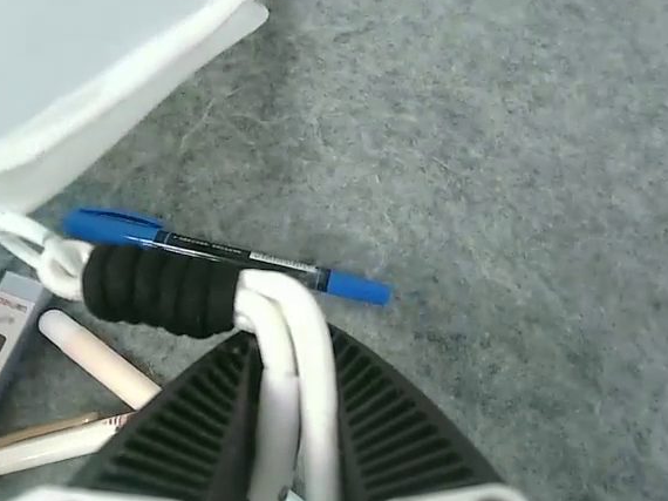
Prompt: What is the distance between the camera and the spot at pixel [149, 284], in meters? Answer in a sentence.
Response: The range from the camera to the spot at pixel [149, 284] is 0.118 m.

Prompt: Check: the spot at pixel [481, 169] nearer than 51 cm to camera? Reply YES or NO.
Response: YES.

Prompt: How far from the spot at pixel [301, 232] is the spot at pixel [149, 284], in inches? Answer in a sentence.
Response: The spot at pixel [149, 284] and the spot at pixel [301, 232] sit about 4.8 in from each other.

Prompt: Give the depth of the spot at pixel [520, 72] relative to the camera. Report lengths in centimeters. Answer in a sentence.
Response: In this image, the depth of the spot at pixel [520, 72] is roughly 27.4 cm.

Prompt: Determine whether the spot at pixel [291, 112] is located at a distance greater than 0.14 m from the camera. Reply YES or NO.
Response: YES.

